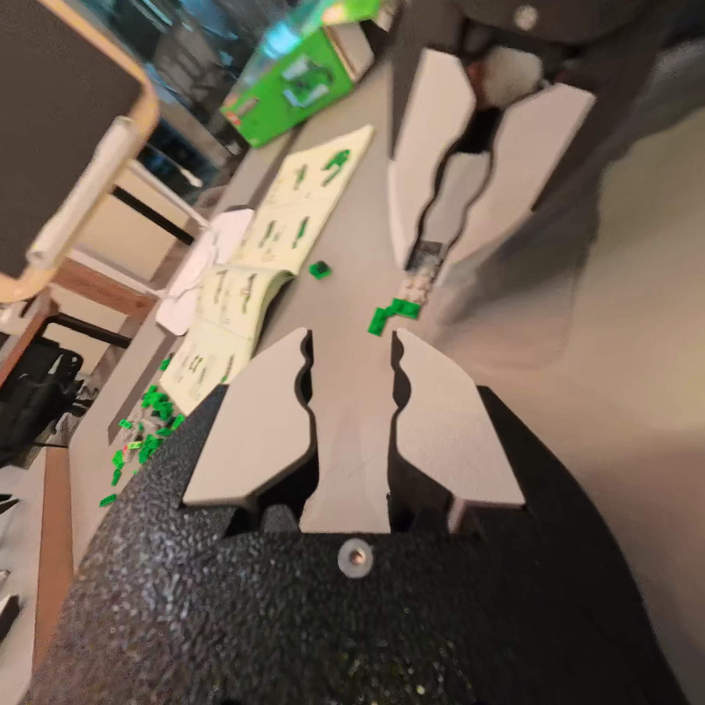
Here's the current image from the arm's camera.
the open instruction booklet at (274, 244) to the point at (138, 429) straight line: 29.6cm.
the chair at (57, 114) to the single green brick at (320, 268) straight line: 36.6cm.
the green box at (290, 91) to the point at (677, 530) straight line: 61.6cm.
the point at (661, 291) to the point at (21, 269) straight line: 57.3cm.
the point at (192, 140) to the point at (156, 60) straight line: 68.1cm.
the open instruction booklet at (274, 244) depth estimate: 37.0cm.
